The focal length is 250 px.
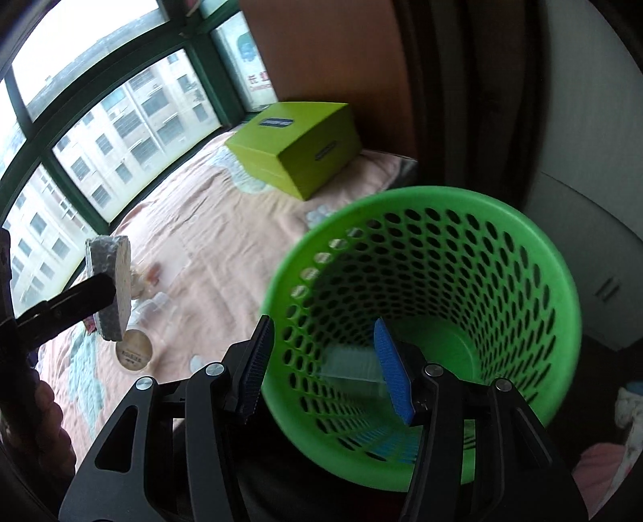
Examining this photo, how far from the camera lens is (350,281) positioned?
304mm

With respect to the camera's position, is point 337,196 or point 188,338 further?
point 337,196

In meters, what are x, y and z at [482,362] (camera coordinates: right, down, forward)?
(0.232, 0.151, 0.285)

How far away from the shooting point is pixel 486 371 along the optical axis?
0.847 ft

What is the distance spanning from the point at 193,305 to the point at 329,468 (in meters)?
0.262

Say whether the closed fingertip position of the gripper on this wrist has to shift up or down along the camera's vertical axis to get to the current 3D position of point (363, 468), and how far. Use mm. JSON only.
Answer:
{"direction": "down", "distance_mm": 85}

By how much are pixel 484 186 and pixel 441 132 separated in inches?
14.66

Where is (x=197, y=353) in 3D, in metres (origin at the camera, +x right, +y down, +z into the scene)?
(-0.146, 0.108, 0.245)

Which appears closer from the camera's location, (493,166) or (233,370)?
(233,370)

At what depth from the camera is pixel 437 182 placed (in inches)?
15.88

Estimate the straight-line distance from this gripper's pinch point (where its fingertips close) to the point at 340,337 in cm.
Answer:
19.5

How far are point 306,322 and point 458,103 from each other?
49.6cm

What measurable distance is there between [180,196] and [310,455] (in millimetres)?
610

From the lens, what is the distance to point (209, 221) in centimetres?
40.3

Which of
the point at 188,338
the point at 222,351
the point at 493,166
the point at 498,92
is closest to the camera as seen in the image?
the point at 222,351

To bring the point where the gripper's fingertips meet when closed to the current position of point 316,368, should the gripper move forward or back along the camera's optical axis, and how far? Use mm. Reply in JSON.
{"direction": "forward", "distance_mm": 106}

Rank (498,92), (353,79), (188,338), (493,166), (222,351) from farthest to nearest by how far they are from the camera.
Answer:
1. (493,166)
2. (498,92)
3. (353,79)
4. (188,338)
5. (222,351)

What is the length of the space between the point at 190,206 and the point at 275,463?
501 mm

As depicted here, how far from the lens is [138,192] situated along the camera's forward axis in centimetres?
66.9

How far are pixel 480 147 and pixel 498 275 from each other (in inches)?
18.65

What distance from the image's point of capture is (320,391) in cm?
21.3

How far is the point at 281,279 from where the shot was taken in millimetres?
231

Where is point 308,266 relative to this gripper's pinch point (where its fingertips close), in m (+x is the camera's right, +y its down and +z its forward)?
(-0.016, -0.030, 0.126)

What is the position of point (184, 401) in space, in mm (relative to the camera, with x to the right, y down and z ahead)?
(-46, 47, 62)

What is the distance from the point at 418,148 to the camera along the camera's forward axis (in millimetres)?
326

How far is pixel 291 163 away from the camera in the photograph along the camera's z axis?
0.996 feet
